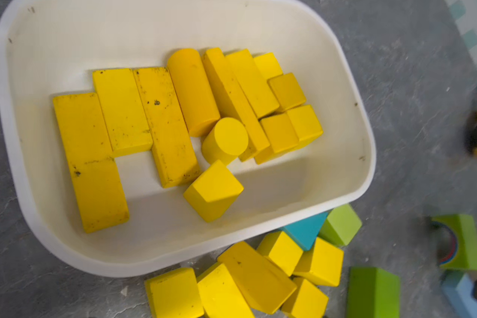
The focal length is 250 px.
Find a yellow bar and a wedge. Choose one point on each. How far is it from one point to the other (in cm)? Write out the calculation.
Yellow bar: pixel (229, 316), depth ~ 18.2 cm
Wedge: pixel (256, 277), depth ~ 18.7 cm
Gap in the image plane ~ 3.3 cm
Depth gap = 18.7 - 18.2 = 0.5 cm
Straight-line distance = sqrt(gap in the image plane**2 + depth gap**2) = sqrt(3.3**2 + 0.5**2) = 3.3 cm
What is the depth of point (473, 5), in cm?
46.1
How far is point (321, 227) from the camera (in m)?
0.222
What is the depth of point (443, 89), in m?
0.387
